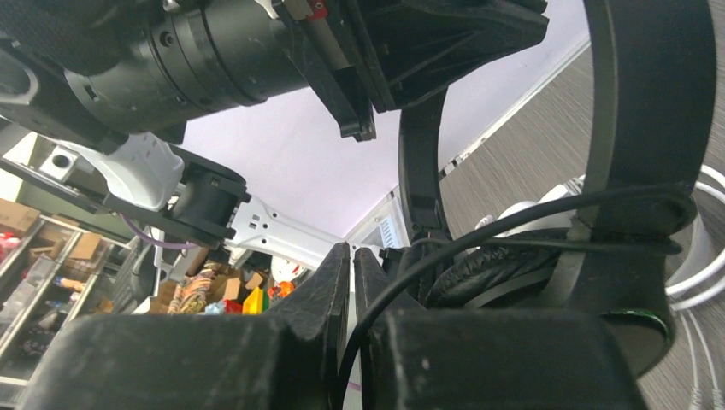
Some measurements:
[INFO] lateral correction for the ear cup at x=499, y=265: Right
